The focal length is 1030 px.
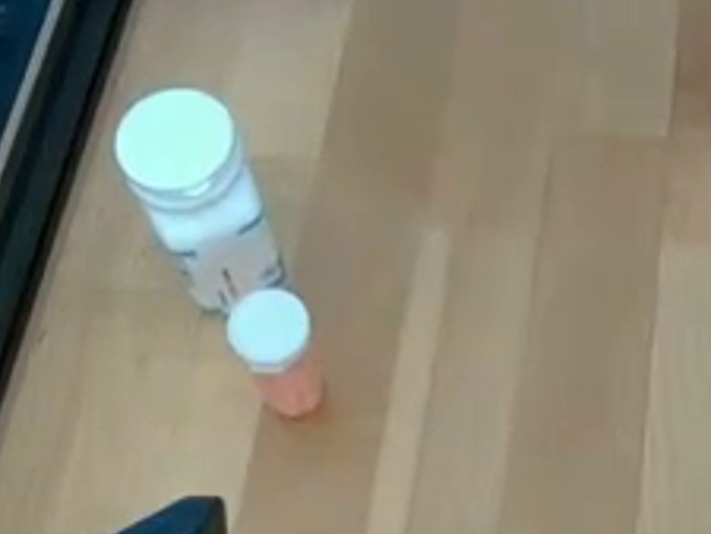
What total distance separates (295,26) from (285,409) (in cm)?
18.2

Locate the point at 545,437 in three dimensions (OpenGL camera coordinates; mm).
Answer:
(69, -63, -367)

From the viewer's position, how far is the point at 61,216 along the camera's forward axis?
1.409ft

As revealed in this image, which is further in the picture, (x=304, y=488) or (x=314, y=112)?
(x=314, y=112)

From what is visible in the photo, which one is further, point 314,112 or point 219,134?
point 314,112

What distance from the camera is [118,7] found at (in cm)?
47.1

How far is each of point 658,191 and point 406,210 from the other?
4.01 inches

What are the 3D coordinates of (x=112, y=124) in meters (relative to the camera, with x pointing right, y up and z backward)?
(-0.103, 0.059, -0.449)

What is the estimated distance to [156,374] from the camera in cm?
39.4

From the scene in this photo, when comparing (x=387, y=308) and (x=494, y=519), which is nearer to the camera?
(x=494, y=519)

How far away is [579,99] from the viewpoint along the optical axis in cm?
43.3

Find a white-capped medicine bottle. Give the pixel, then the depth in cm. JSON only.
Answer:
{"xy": [188, 181], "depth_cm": 33.3}

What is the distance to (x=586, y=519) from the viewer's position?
13.83 inches

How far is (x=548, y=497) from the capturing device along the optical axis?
35.6 centimetres

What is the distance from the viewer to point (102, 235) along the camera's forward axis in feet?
1.392

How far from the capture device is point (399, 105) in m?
0.441

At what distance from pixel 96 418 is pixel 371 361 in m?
0.106

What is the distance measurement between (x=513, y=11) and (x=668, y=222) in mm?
122
